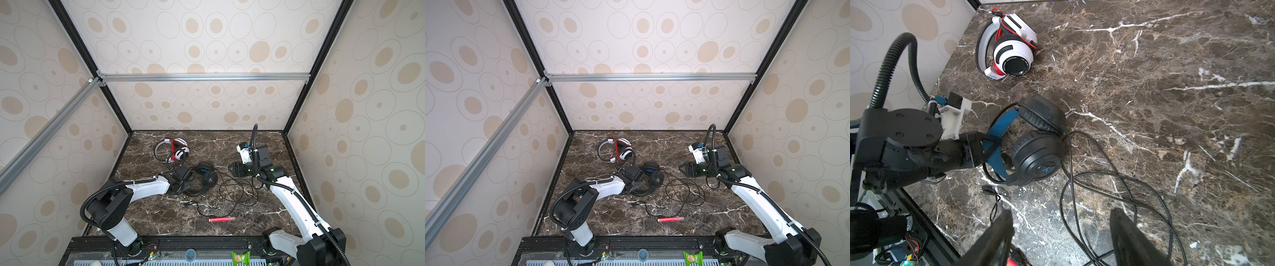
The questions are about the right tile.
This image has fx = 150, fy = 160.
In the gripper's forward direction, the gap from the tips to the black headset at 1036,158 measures 139 mm.
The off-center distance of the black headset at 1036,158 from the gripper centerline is 40 mm to the left.
